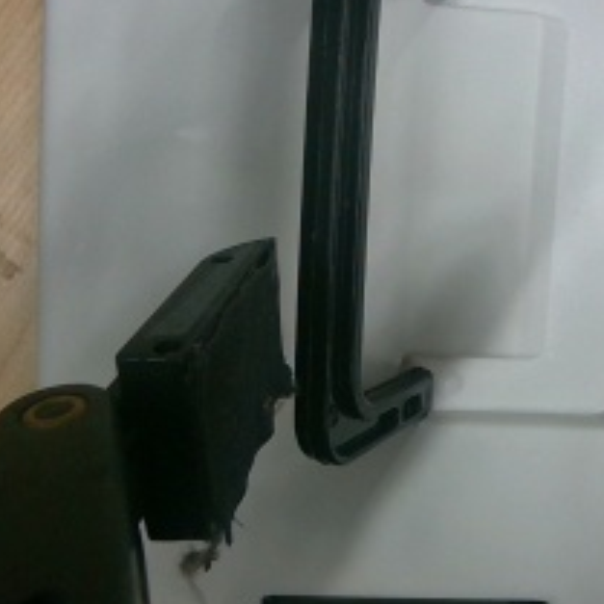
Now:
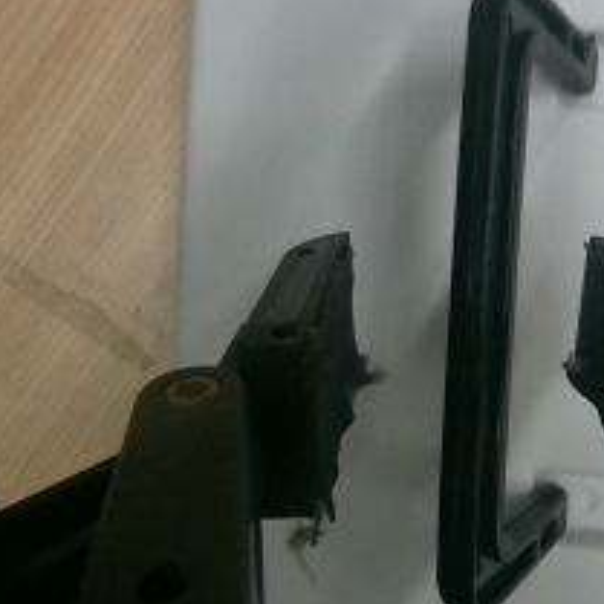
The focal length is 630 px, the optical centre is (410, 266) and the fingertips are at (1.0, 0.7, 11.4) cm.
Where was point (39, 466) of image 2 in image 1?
out of view
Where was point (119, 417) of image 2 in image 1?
out of view
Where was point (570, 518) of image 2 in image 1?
[435, 397]
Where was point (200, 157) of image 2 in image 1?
[60, 81]
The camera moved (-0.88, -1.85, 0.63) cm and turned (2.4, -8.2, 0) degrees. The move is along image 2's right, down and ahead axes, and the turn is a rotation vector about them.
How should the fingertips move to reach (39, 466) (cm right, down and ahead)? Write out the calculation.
Same point in image 1: out of view, so can't triangulate
Depth by eye ≈ 17.8 cm
Right of the camera = (x - centre x) * depth / focal length = (39 - 410) * 17.8 / 630 = -10.5 cm
Down from the camera = (y - centre y) * depth / focal length = (466 - 266) * 17.8 / 630 = 5.7 cm
Offset = (right, down, depth) - fingertips = (-10.5, 5.7, 17.8) - (1.0, 0.7, 11.4) = (-11.5, 5.0, 6.4) cm
Would the fingertips close on that exact spot? no
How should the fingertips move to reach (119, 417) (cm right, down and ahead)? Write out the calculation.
Same point in image 1: out of view, so can't triangulate
Depth by eye ≈ 17.5 cm
Right of the camera = (x - centre x) * depth / focal length = (119 - 410) * 17.5 / 630 = -8.1 cm
Down from the camera = (y - centre y) * depth / focal length = (417 - 266) * 17.5 / 630 = 4.2 cm
Offset = (right, down, depth) - fingertips = (-8.1, 4.2, 17.5) - (1.0, 0.7, 11.4) = (-9.1, 3.5, 6.1) cm
Would the fingertips close on that exact spot? no
